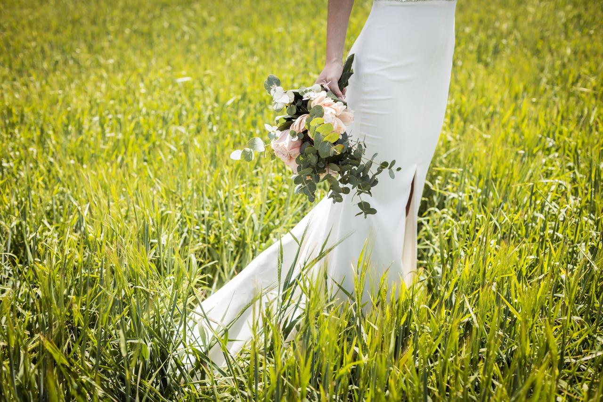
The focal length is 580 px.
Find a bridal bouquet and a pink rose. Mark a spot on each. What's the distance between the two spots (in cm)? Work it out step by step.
Bridal bouquet: at (318, 142), depth ≈ 171.5 cm
Pink rose: at (334, 111), depth ≈ 176.0 cm
Offset across the image ≈ 10.9 cm
Depth offset = 176.0 − 171.5 = 4.5 cm
Distance = √(offset across the image² + depth offset²) = √(10.9² + 4.5²) = 11.8 cm
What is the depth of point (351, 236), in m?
2.210
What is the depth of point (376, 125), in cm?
210.2
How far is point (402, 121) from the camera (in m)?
2.098
